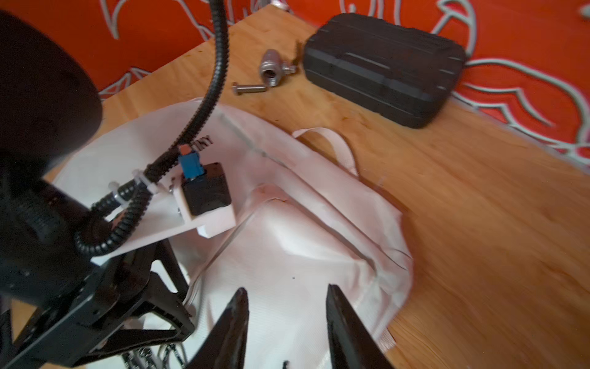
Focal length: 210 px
how much distance between gripper fingers and the black case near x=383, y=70
(in metres) Answer in a sentence.

Distance is 0.335 meters.

